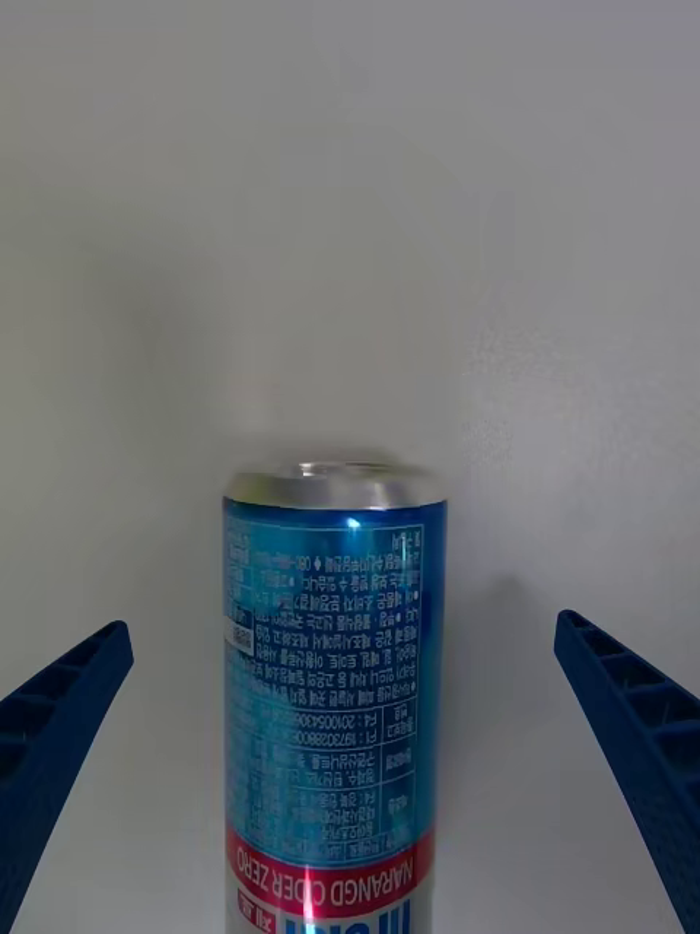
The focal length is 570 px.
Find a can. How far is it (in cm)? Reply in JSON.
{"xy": [333, 701], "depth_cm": 11.5}
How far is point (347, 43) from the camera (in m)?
0.152
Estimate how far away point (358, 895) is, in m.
0.119
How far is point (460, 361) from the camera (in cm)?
15.5
